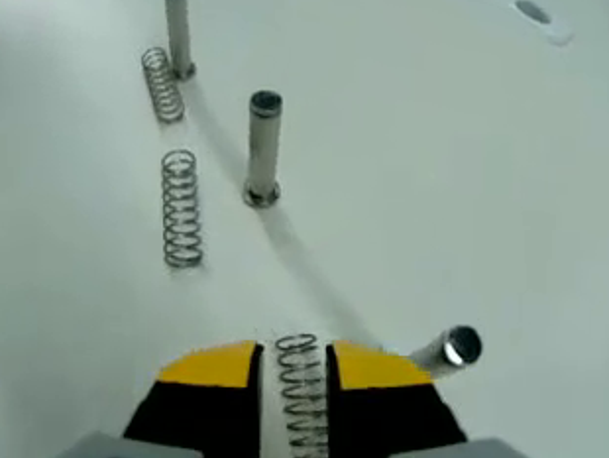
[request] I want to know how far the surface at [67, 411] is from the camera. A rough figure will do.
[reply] The depth of the surface at [67, 411] is 5 inches.
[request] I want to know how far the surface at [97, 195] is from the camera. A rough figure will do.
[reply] The depth of the surface at [97, 195] is 7 inches.
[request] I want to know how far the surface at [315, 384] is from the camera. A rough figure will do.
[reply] The depth of the surface at [315, 384] is 6 inches.
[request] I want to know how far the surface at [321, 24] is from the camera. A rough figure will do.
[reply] The depth of the surface at [321, 24] is 10 inches.
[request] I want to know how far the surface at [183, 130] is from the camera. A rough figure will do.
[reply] The depth of the surface at [183, 130] is 8 inches.
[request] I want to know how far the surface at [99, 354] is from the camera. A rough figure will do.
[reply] The depth of the surface at [99, 354] is 6 inches.
